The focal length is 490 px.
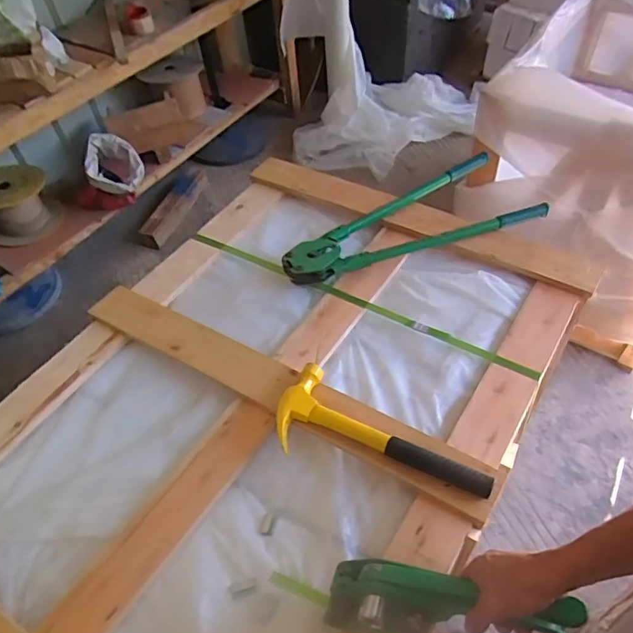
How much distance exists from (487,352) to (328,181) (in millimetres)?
556

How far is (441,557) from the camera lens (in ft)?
1.830

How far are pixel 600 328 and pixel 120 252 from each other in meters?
1.998

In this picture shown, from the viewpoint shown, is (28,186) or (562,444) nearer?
(562,444)

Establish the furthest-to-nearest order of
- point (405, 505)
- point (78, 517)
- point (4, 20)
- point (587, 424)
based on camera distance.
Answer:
point (4, 20), point (587, 424), point (78, 517), point (405, 505)

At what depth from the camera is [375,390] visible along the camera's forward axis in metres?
0.787

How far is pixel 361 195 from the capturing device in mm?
1104

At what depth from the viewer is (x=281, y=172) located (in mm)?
1204

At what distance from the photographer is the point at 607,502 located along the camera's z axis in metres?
1.400

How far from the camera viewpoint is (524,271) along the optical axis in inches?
35.76

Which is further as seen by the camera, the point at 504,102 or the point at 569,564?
the point at 504,102

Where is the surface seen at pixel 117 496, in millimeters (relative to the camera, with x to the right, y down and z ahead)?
(-292, 270, 707)

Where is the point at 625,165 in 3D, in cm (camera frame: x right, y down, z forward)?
(85.1, -39.8, 137.9)

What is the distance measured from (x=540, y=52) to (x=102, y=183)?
1673mm

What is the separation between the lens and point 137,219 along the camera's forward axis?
2391 mm

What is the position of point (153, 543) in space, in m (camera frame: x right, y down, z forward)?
(-0.214, 0.301, 0.618)

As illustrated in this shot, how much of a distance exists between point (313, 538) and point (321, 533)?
0.012m

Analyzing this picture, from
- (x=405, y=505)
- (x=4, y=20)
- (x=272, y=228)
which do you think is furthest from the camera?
(x=4, y=20)

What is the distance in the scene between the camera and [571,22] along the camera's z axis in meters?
2.049

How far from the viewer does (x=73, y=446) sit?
2.532 feet

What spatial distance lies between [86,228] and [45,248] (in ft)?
0.624

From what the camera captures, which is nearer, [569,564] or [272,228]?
[569,564]

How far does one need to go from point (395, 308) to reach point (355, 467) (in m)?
0.336
